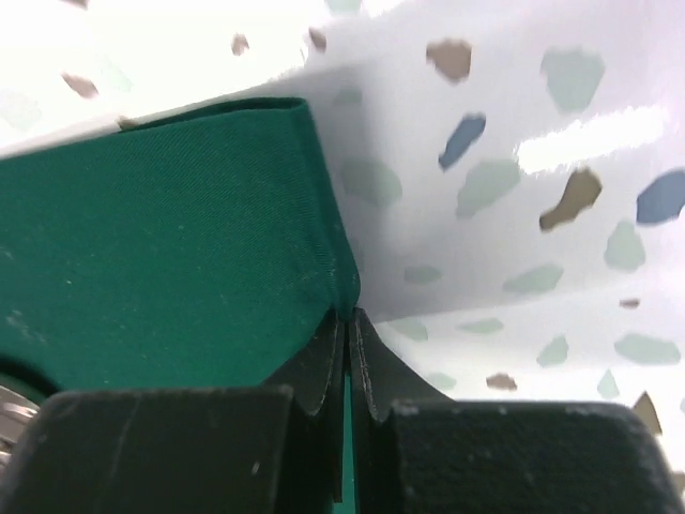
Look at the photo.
Measured from the camera, the spot at (212, 202) is 5 inches away.
The image puts the spot at (487, 358) at a depth of 6 inches.
The image puts the spot at (112, 373) at a depth of 8 inches.
The range from the camera to the spot at (249, 328) is 6 inches.
